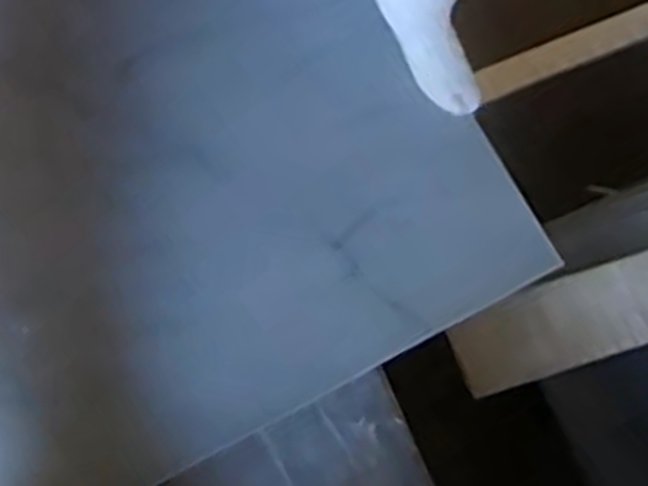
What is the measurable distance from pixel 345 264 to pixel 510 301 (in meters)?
0.218

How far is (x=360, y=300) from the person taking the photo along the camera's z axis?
45.5cm

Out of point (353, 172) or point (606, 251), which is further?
point (606, 251)

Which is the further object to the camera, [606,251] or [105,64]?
[606,251]

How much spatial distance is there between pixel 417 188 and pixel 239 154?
91 mm

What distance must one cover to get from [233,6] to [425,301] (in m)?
0.182

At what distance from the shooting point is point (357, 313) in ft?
1.490

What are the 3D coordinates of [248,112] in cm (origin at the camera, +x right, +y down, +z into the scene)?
(-3.9, -6.8, 45.9)

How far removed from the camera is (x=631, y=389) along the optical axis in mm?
825

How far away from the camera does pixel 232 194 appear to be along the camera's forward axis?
0.451m

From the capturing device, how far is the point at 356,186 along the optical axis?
0.461m

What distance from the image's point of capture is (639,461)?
862 millimetres

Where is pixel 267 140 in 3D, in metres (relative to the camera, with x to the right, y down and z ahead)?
(-0.030, -0.053, 0.459)

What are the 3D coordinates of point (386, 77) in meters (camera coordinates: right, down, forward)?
(0.031, -0.086, 0.472)

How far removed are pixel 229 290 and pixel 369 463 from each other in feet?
0.353

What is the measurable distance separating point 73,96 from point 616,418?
2.001 ft

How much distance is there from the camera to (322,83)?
1.534 feet

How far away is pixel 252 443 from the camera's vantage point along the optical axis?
0.446 m

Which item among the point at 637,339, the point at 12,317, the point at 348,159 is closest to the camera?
the point at 12,317

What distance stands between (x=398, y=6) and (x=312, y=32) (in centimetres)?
5.5

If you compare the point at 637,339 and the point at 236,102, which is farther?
the point at 637,339

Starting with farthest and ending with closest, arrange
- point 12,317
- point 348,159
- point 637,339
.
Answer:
point 637,339 > point 348,159 > point 12,317

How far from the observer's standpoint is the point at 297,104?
1.524ft
